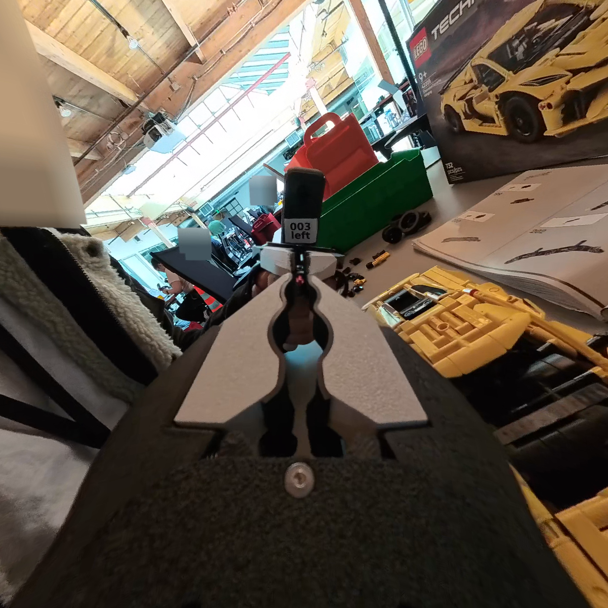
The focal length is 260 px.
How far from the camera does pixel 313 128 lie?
979 millimetres

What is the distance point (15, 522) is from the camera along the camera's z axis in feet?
0.512

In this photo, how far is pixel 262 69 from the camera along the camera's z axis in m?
4.837

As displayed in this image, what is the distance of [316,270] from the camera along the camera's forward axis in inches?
6.87

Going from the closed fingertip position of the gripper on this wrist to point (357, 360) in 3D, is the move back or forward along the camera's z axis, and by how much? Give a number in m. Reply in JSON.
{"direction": "back", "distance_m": 0.071}

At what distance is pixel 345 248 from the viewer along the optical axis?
0.604 meters

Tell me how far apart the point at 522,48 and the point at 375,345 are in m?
0.465

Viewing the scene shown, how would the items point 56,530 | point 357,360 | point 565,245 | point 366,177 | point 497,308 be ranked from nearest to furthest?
1. point 357,360
2. point 497,308
3. point 56,530
4. point 565,245
5. point 366,177

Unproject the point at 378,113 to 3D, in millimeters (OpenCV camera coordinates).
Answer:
(1074, -2730, 3657)

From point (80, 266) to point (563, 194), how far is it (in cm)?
53.0

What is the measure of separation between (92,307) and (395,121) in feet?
13.757

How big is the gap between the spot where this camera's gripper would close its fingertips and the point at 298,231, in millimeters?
169

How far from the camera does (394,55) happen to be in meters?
4.309

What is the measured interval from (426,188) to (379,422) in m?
0.594

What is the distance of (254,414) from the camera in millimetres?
67

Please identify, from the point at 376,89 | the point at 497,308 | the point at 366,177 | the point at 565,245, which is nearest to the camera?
the point at 497,308

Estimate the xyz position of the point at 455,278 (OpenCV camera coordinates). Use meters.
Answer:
(0.133, -0.023, 0.225)

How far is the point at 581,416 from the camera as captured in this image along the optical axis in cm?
11.1

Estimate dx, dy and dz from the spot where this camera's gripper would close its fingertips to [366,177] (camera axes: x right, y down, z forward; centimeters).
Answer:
(17.3, -33.4, 55.2)

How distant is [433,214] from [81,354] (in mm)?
554

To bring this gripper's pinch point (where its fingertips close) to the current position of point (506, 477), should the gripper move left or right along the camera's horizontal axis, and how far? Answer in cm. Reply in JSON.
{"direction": "right", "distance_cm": 4.3}

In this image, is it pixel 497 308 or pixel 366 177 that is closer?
pixel 497 308

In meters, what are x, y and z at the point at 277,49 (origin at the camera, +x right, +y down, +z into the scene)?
(-0.478, -4.651, 4.669)

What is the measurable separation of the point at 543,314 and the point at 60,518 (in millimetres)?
345

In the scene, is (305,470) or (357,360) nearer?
(305,470)

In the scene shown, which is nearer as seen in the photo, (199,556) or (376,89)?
(199,556)

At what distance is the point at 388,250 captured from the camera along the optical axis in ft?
1.558
